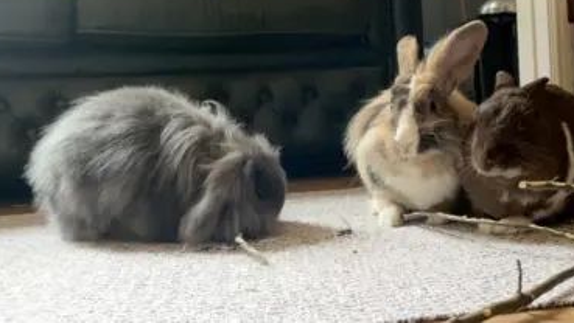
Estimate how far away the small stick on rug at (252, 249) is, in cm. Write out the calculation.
Endpoints: (235, 236), (269, 264)
Actual size ≈ 5.4 cm
Size in the image = √((269 - 235)² + (264 - 236)²) = 44 px
Focal length ≈ 810 px
Distance from the camera = focal length · actual size / size in the image = 810 · 5.4 / 44 = 99.4 cm
